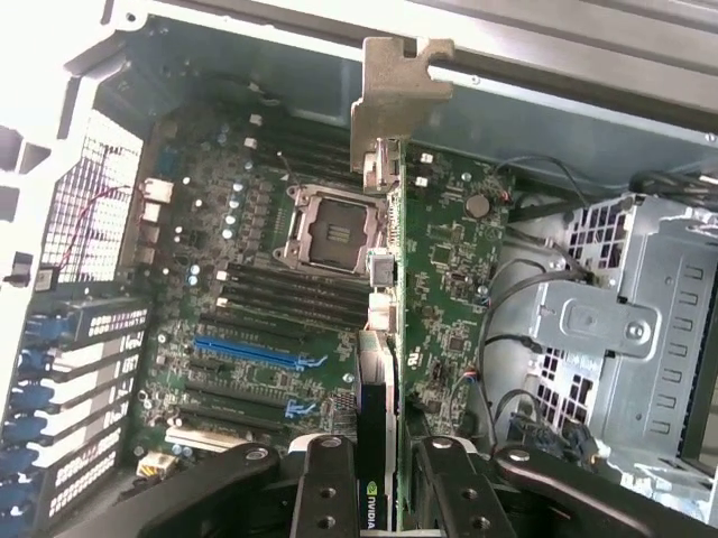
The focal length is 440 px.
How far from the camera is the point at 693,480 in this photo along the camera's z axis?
273 millimetres

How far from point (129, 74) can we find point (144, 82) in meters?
0.018

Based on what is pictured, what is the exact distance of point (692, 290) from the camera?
31.4 centimetres

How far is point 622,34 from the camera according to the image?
41.5 centimetres

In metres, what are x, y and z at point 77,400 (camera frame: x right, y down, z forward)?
(-0.189, 0.085, 0.294)

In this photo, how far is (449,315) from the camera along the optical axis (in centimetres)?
38.9

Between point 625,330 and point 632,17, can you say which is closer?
point 625,330

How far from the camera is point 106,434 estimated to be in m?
0.343

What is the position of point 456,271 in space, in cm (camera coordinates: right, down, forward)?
(8.6, -0.2, 38.8)

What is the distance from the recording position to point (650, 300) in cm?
31.3

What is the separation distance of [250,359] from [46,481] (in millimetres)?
159

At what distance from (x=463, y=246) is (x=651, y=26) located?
0.283 meters

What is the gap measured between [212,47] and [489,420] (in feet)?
1.133

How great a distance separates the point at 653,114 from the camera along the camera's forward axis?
0.248 m

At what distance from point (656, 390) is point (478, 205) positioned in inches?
7.61

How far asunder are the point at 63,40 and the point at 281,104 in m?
0.165

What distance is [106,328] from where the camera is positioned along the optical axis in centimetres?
30.6

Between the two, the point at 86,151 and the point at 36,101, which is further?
the point at 36,101

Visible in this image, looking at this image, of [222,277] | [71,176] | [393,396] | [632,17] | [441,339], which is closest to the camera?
[393,396]

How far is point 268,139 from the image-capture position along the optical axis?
0.379m

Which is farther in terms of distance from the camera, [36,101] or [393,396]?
[36,101]

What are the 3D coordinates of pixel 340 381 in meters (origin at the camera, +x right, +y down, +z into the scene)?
(-0.015, 0.094, 0.385)

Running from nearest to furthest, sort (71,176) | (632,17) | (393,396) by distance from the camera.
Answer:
1. (393,396)
2. (71,176)
3. (632,17)
